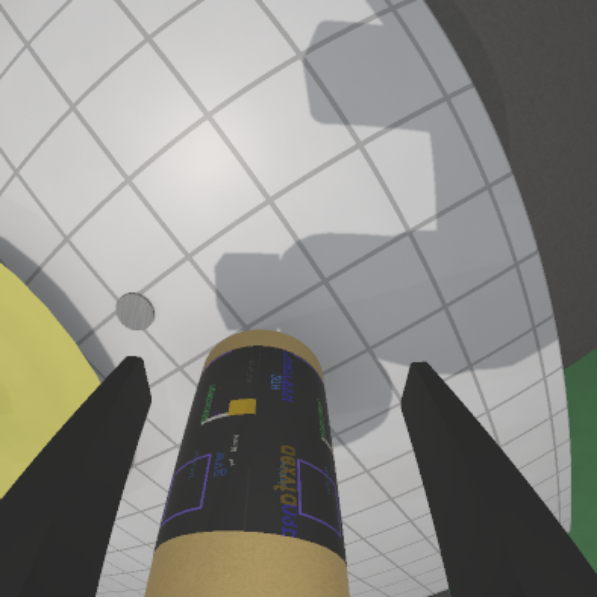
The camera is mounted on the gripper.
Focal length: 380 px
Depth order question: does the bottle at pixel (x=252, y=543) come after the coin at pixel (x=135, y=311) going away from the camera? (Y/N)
N
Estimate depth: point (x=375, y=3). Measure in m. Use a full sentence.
The distance from the camera to point (x=375, y=3) is 0.124 metres.
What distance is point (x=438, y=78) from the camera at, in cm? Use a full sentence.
From the viewpoint of this photo, point (x=438, y=78) is 13.8 centimetres away.
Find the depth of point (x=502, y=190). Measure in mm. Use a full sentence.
Point (x=502, y=190) sits 160 millimetres from the camera.
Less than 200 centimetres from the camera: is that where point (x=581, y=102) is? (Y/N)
Y
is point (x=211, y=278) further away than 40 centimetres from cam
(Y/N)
N
